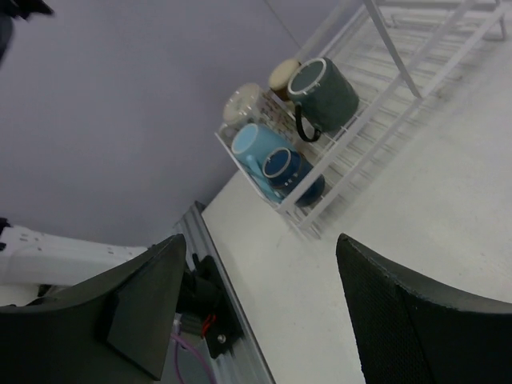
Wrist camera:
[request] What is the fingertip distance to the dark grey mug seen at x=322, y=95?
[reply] 37.1 cm
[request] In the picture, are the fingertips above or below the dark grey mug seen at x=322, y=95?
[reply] below
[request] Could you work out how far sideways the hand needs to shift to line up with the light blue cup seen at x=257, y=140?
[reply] 0.7 cm to the left
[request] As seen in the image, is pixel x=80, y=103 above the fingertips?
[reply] yes
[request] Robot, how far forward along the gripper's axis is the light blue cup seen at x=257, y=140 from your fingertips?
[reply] 28.5 cm
